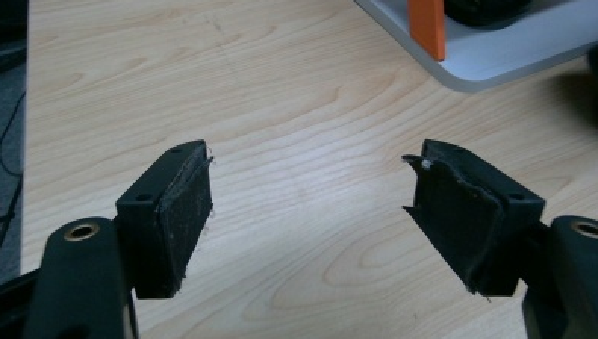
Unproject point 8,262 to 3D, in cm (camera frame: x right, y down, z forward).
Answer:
(-68.6, 22.0, 75.4)

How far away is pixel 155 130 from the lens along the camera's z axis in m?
0.23

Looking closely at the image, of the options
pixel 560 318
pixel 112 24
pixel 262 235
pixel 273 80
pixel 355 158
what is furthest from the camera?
pixel 112 24

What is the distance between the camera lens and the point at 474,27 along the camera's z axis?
295 mm

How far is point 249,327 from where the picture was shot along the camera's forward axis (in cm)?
15.7

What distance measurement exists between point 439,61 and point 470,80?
2.8cm

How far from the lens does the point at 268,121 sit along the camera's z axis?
0.23 m

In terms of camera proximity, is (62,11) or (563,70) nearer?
(563,70)

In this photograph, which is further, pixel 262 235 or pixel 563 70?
pixel 563 70

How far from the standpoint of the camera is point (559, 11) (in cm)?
31.0

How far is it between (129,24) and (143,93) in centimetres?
10.0

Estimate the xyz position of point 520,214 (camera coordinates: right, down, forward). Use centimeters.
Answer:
(4.9, 1.0, 7.3)

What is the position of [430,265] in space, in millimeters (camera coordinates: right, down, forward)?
(71, 52, 178)

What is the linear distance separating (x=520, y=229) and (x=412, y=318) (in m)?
0.11

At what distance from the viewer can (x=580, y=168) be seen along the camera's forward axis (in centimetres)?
21.9

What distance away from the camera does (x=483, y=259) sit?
0.08m

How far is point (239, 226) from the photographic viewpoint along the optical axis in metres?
0.19

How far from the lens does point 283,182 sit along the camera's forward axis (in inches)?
8.11

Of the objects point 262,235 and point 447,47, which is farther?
point 447,47

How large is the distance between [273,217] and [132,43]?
214 mm

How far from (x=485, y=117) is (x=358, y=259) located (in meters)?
0.15

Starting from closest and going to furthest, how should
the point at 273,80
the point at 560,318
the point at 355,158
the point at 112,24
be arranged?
the point at 560,318 < the point at 355,158 < the point at 273,80 < the point at 112,24

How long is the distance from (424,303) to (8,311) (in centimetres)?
16.4
